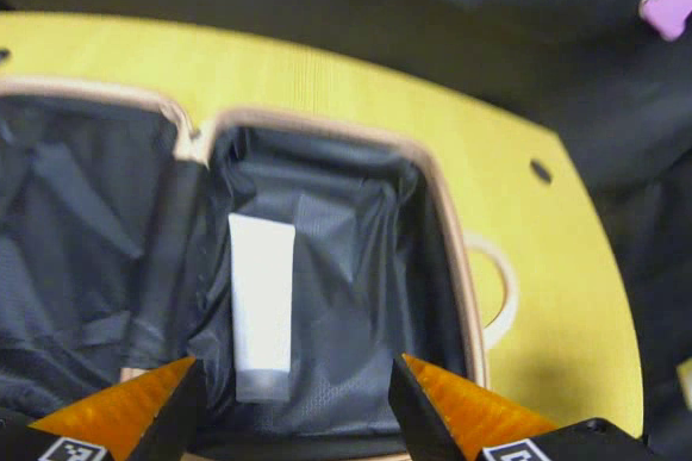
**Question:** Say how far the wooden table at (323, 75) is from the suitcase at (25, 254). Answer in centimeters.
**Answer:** ~42.2 centimeters

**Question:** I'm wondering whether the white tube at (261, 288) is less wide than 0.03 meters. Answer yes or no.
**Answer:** No.

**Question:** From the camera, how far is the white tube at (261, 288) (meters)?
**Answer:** That's 0.272 meters.

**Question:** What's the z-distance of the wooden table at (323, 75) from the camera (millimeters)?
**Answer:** 477 millimeters.

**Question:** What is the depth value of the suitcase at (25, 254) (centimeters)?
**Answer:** 19.8 centimeters.

